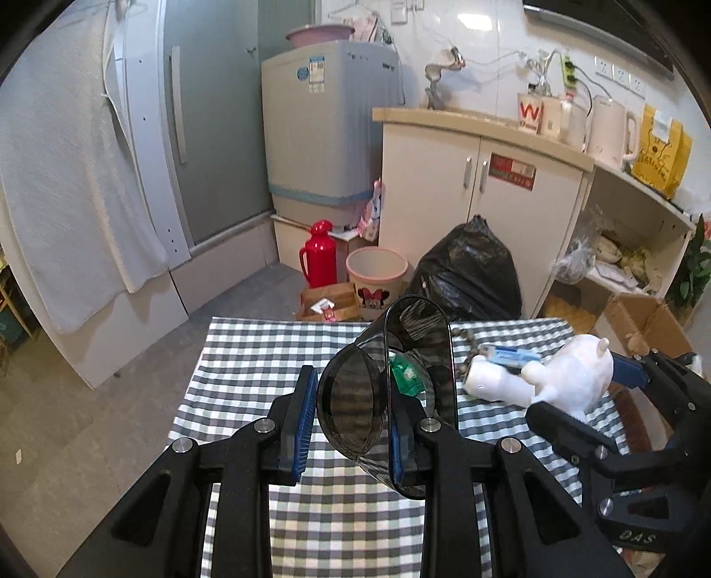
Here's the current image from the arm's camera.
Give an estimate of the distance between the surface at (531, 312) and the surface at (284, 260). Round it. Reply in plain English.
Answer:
The actual distance between the surface at (531, 312) and the surface at (284, 260) is close to 120cm.
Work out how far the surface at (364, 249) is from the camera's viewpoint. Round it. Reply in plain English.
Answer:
The distance from the camera to the surface at (364, 249) is 110cm.
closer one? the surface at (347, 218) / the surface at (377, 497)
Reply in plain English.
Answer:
Between the surface at (347, 218) and the surface at (377, 497), the one that comes first in depth is the surface at (377, 497).
